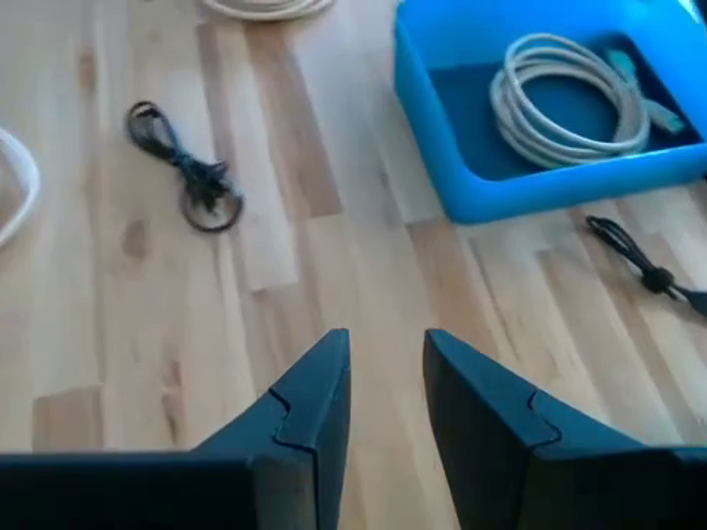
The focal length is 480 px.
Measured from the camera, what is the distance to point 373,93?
16.88 inches

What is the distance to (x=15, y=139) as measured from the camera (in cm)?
35.6

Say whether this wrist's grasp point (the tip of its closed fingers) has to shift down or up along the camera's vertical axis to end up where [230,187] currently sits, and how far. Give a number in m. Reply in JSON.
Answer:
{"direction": "up", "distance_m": 0.078}

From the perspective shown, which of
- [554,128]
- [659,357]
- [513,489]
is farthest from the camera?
[554,128]

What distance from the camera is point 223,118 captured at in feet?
1.315

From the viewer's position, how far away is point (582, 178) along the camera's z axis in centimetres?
33.8

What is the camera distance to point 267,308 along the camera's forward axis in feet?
1.083

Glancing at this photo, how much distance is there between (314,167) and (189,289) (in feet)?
0.455

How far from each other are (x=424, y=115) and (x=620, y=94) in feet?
0.666

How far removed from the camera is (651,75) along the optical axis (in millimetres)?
450

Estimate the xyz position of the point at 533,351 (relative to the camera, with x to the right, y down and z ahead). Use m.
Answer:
(0.126, 0.060, 0.335)

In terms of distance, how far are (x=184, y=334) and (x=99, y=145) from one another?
0.180 m

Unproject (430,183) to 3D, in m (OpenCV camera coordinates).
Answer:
(0.063, -0.067, 0.390)

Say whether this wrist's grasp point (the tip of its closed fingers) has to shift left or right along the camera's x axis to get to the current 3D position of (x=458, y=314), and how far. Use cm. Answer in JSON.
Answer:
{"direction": "right", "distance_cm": 6.6}

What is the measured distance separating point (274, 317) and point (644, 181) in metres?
0.308

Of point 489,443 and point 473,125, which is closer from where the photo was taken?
point 489,443

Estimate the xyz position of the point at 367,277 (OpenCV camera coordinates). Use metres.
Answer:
(0.010, 0.009, 0.348)

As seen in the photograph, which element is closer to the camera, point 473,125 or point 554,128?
point 554,128

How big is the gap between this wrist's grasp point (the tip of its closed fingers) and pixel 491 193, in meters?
0.235

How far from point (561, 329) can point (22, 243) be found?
39.0cm

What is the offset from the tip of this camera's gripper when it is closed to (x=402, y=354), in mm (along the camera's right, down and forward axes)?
(24, 42, 216)

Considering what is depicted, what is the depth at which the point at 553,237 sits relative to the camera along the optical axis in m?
0.378

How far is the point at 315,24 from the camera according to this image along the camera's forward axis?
0.462m

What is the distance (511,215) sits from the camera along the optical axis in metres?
0.374

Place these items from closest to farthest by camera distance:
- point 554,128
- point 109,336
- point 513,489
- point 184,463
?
point 184,463
point 513,489
point 109,336
point 554,128

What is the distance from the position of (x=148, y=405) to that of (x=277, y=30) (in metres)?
0.355

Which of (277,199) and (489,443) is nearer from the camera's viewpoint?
(489,443)
